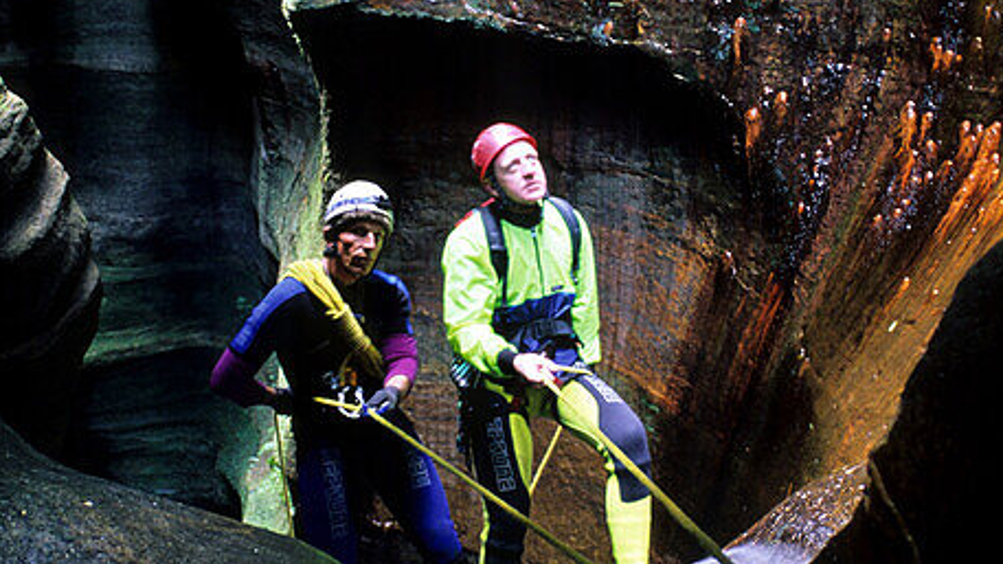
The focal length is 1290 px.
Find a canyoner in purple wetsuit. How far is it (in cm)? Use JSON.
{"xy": [367, 378], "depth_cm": 438.9}
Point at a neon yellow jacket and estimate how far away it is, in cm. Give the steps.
Location: (519, 288)
Endpoints: (444, 312), (595, 253)
Size in the image = √((595 − 444)² + (312 − 253)²) = 162 px
True size ≈ 54.5 cm
Distance = focal length × true size ÷ size in the image = 1290 × 54.5 ÷ 162 = 434.0 cm
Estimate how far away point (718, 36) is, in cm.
498.2
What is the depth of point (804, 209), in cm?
494.3
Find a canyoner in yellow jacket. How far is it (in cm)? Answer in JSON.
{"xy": [532, 363], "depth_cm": 409.1}
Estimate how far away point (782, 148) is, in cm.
498.2
